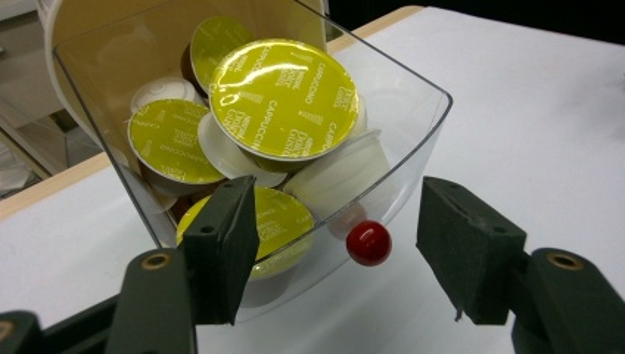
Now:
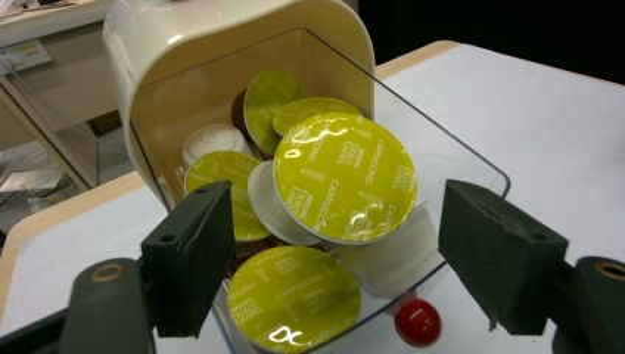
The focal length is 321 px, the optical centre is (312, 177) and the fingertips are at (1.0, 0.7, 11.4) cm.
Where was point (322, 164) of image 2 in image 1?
[260, 87]
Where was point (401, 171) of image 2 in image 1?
[342, 92]
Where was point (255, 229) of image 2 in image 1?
[207, 173]
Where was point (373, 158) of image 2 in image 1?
[313, 80]
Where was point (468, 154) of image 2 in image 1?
[416, 80]
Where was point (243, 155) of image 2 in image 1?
[194, 104]
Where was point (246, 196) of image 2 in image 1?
[196, 142]
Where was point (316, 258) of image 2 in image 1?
[269, 196]
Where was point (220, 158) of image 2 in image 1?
[167, 106]
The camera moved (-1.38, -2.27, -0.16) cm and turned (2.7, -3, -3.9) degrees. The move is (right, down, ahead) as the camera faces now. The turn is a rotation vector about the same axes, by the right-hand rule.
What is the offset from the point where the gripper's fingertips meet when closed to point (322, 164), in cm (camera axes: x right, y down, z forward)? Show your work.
In image 1: (260, 87)
Lens distortion: small
With the camera's turn undone = (260, 87) rotated by (-2.7, 3, 3.9) degrees = (283, 101)
Shift in y = 101 - 164 = -63 px
Pixels from centre = 101 - 177 = -76 px
Depth = (focal length * move down - pixels from centre * move ahead) / shift = (321 * (-2.27) - (-76) * (-0.16)) / (-63) = (-728.67 - 12.16) / (-63) = -740.83 / (-63) = 11.8 cm
Right of the camera = (x - centre x) * depth / focal length = (322 - 312) * 11.8 / 321 = 0.4 cm
Down from the camera = (y - centre y) * depth / focal length = (164 - 177) * 11.8 / 321 = -0.5 cm
Offset = (right, down, depth) - fingertips = (0.4, -0.5, 11.8) - (1.0, 0.7, 11.4) = (-0.6, -1.2, 0.4) cm
Would the fingertips close on that exact spot? maybe
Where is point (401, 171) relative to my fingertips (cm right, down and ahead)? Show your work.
In image 1: (342, 92)
Lens distortion: small
With the camera's turn undone = (342, 92) rotated by (-2.7, 3, 3.9) degrees = (364, 110)
Shift in y = 110 - 171 = -61 px
Pixels from centre = 110 - 177 = -67 px
Depth = (focal length * move down - pixels from centre * move ahead) / shift = (321 * (-2.27) - (-67) * (-0.16)) / (-61) = (-728.67 - 10.72) / (-61) = -739.39 / (-61) = 12.1 cm
Right of the camera = (x - centre x) * depth / focal length = (401 - 312) * 12.1 / 321 = 3.4 cm
Down from the camera = (y - centre y) * depth / focal length = (171 - 177) * 12.1 / 321 = -0.2 cm
Offset = (right, down, depth) - fingertips = (3.4, -0.2, 12.1) - (1.0, 0.7, 11.4) = (2.4, -0.9, 0.7) cm
Would the fingertips close on that exact spot? maybe
